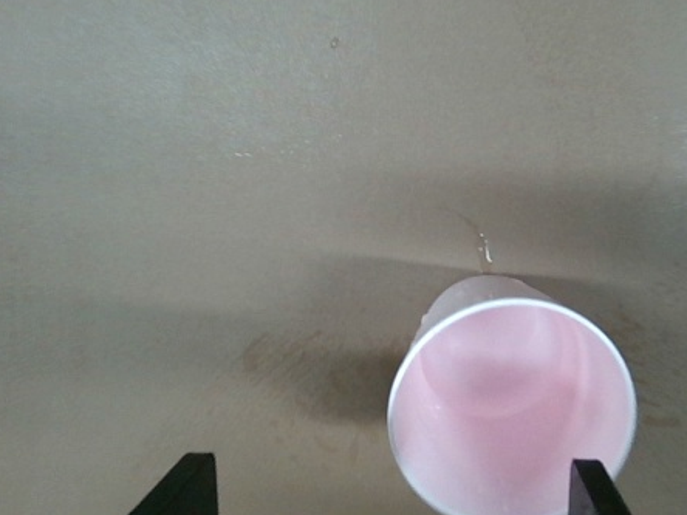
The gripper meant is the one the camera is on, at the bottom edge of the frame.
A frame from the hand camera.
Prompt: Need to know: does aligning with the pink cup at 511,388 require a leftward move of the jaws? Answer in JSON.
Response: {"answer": false}

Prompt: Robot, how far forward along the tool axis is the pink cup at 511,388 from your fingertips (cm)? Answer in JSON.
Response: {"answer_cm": 10.2}

